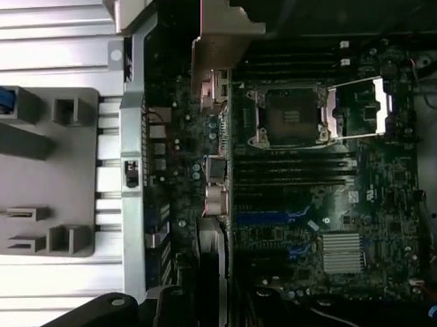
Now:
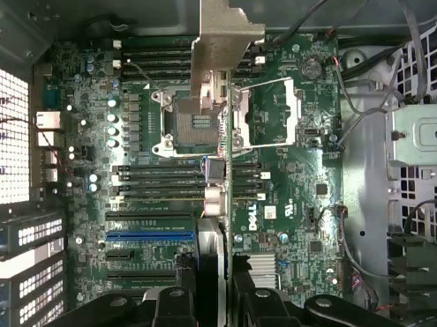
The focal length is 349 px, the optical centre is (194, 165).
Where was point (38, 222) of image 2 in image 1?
[164, 203]
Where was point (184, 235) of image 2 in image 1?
[277, 218]
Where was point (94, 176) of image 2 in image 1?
[197, 166]
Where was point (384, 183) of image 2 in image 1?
out of view
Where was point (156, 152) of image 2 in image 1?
[252, 143]
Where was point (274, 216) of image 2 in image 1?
[356, 200]
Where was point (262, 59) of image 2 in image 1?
[347, 61]
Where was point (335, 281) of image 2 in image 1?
[415, 257]
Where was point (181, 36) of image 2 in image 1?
[273, 42]
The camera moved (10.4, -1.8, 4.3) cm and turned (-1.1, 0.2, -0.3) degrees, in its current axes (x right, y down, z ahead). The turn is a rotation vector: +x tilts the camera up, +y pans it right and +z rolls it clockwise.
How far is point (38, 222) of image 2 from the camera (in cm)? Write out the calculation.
Match in image 1: (164, 203)
Lens distortion: small
Corrected for the turn = (164, 203) rotated by (1.1, -0.2, 0.3) degrees = (163, 196)
Shift in x = 163 - 38 = 125 px
Pixels from centre = 163 - 194 = -31 px
Depth = (focal length · move right - pixels from centre · move ahead) / shift = (349 · 10.4 - (-31) · 4.3) / 125 = (3629.6 - (-133.3)) / 125 = 3762.9 / 125 = 30.1 cm
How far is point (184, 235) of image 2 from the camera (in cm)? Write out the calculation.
Match in image 1: (277, 218)
Lens distortion: small
Corrected for the turn = (277, 218) rotated by (1.1, -0.2, 0.3) degrees = (275, 212)
Shift in x = 275 - 184 = 91 px
Pixels from centre = 275 - 194 = 81 px
Depth = (focal length · move right - pixels from centre · move ahead) / shift = (349 · 10.4 - 81 · 4.3) / 91 = (3629.6 - 348.3) / 91 = 3281.3 / 91 = 36.1 cm
